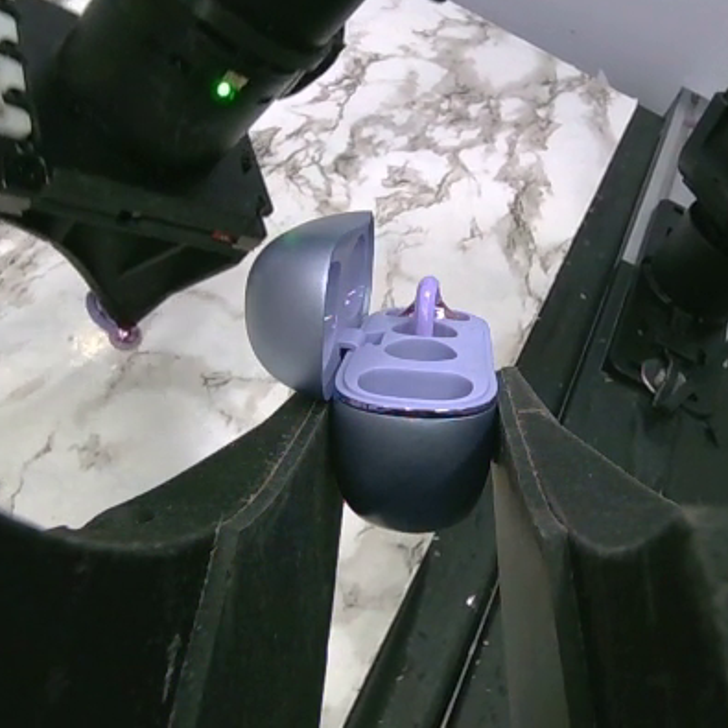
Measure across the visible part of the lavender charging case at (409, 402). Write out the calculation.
True span ~ 5.4 cm
Endpoints: (301, 225), (472, 505)
Apparent span = sqrt((472 - 301)**2 + (505 - 225)**2) = 328 px
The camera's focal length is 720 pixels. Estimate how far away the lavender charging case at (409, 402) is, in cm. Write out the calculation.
Depth = focal length * true span / apparent span = 720 * 5.4 / 328 = 11.9 cm
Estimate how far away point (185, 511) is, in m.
0.077
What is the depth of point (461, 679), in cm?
28.7
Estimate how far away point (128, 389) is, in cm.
31.8
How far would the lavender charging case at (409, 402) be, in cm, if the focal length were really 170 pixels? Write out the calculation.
Depth = focal length * true span / apparent span = 170 * 5.4 / 328 = 2.8 cm
